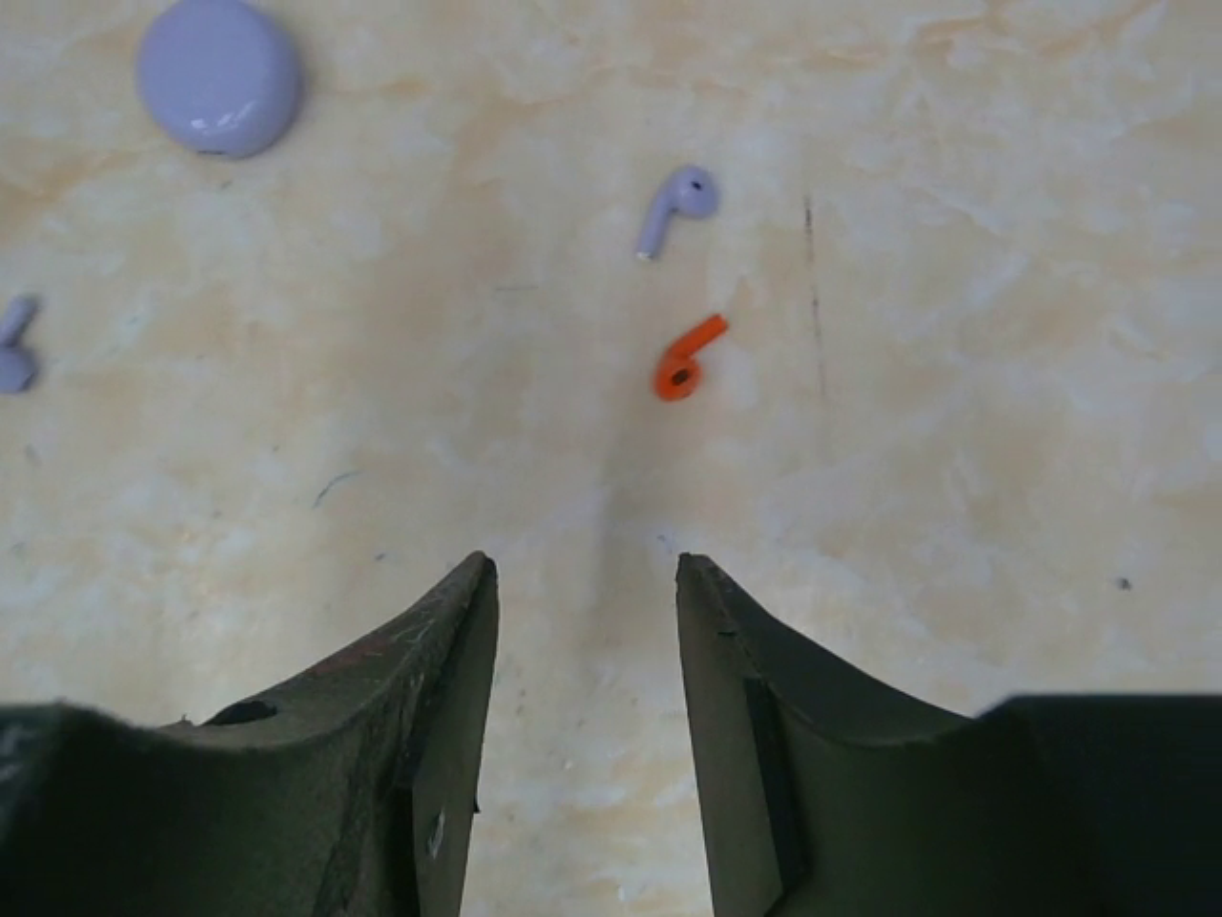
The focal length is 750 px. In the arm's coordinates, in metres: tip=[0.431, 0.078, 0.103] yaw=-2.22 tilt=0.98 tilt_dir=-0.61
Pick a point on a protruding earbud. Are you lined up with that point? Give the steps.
Protruding earbud: pixel (690, 191)
Going straight down, the gripper lands at: (610, 558)
Error right in the picture ≈ 0.023 m
Error up in the picture ≈ 0.113 m
Picture right, in the arm's axes = (cos(yaw), sin(yaw)) = (cos(-2.22), sin(-2.22)) = (-0.605, -0.797)
Picture up, in the arm's axes = (-sin(yaw), cos(yaw)) = (0.797, -0.605)
Move = error right × picture right + error up × picture up = 0.023 × (-0.605, -0.797) + 0.113 × (0.797, -0.605) = (0.076, -0.087) m
Goal = tip + move = (0.431, 0.078) + (0.076, -0.087) = (0.507, -0.009) m
Length of the move = √(0.076² + (-0.087)²) = 0.116 m
Lined up (within 0.02 m)? 0.116 ≥ 0.02, so no
